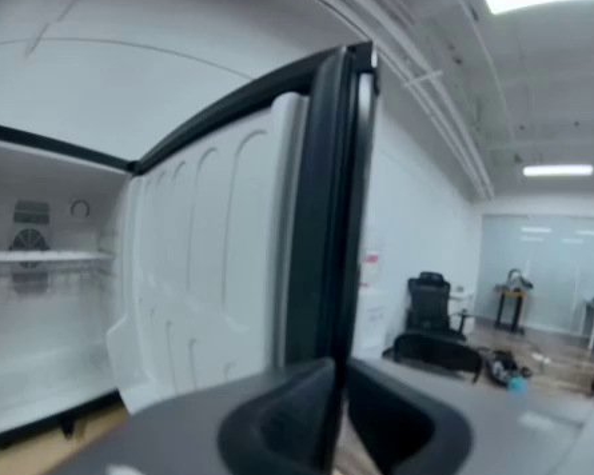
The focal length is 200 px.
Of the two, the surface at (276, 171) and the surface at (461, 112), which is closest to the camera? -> surface at (276, 171)
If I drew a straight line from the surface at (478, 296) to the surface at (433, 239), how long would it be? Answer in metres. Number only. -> 2.54
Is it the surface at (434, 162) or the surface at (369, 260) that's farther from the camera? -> surface at (434, 162)
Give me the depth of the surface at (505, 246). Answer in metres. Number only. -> 2.85
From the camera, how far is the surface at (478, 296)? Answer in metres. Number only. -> 3.17
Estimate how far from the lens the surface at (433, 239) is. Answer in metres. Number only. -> 2.39
